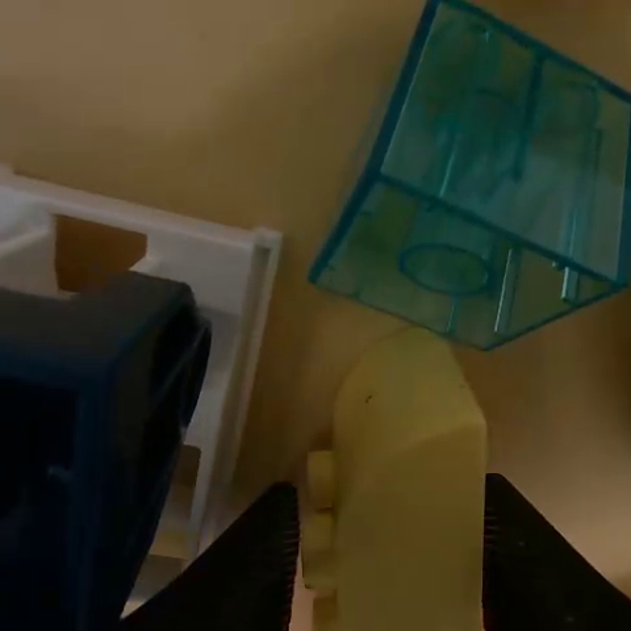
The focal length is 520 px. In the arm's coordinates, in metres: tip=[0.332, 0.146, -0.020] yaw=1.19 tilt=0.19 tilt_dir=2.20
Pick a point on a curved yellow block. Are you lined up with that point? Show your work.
Curved yellow block: pixel (409, 472)
Spot straight below the gripper: (389, 506)
Offset right in the picture ≈ 0.000 m
Offset up in the picture ≈ 0.022 m
Picture right, in the arm's axes = (cos(yaw), sin(yaw)) = (cos(1.19), sin(1.19)) = (0.372, 0.928)
Picture up, in the arm's axes = (-sin(yaw), cos(yaw)) = (-0.928, 0.372)
Move = offset right × picture right + offset up × picture up = 0.000 × (0.372, 0.928) + 0.022 × (-0.928, 0.372) = (-0.020, 0.008) m
Goal = tip + move = (0.332, 0.146) + (-0.020, 0.008) = (0.312, 0.154) m
Distance to move = √((-0.020)² + 0.008²) = 0.022 m
Lined up (within 0.02 m)? 0.022 ≥ 0.02, so no
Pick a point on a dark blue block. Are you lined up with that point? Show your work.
Dark blue block: pixel (33, 434)
Spot straight below the gripper: (389, 506)
Offset right in the picture ≈ -0.033 m
Offset up in the picture ≈ 0.040 m
Picture right, in the arm's axes = (cos(yaw), sin(yaw)) = (cos(1.19), sin(1.19)) = (0.372, 0.928)
Picture up, in the arm's axes = (-sin(yaw), cos(yaw)) = (-0.928, 0.372)
Move = offset right × picture right + offset up × picture up = -0.033 × (0.372, 0.928) + 0.040 × (-0.928, 0.372) = (-0.049, -0.016) m
Goal = tip + move = (0.332, 0.146) + (-0.049, -0.016) = (0.283, 0.130) m
Distance to move = √((-0.049)² + (-0.016)²) = 0.052 m
Lined up (within 0.02 m)? 0.052 ≥ 0.02, so no
